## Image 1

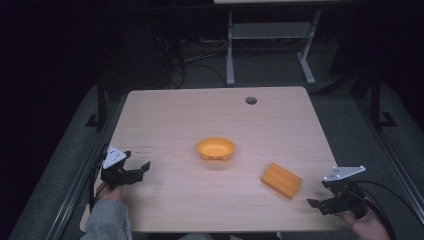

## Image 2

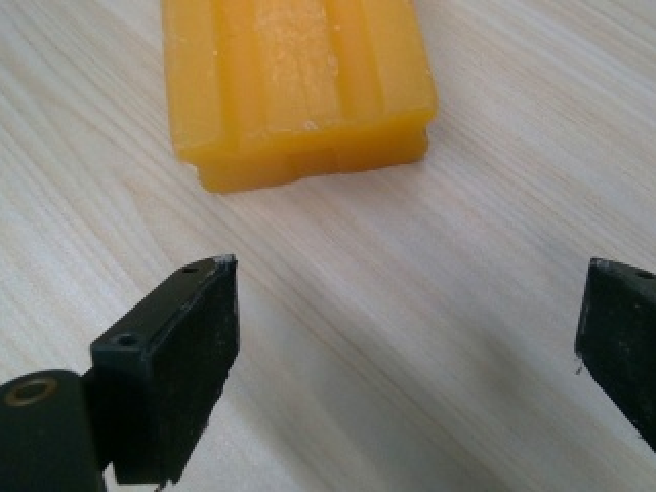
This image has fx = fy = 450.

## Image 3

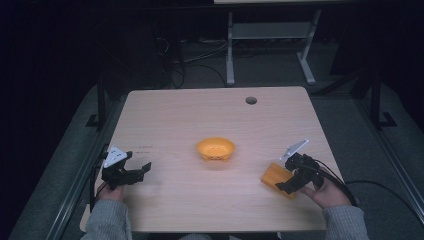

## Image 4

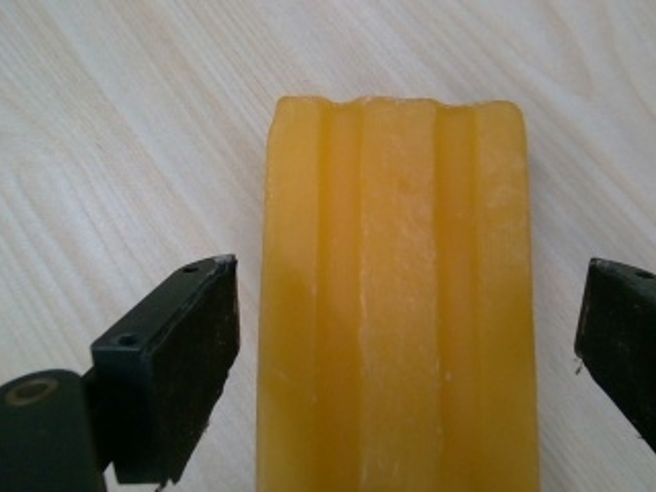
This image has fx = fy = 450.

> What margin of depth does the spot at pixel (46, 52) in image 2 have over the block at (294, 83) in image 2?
Roughly 4.6 centimetres
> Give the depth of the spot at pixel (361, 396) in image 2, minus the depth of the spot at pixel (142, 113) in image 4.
-2.9 centimetres
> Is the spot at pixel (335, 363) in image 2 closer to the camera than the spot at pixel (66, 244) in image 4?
Yes
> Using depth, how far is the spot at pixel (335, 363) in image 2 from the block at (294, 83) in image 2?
Roughly 7.9 centimetres
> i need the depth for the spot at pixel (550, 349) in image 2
Roughly 12.4 centimetres
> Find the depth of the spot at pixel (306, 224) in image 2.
Roughly 14.0 centimetres
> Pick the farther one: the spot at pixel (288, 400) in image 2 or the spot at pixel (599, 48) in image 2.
The spot at pixel (599, 48) in image 2
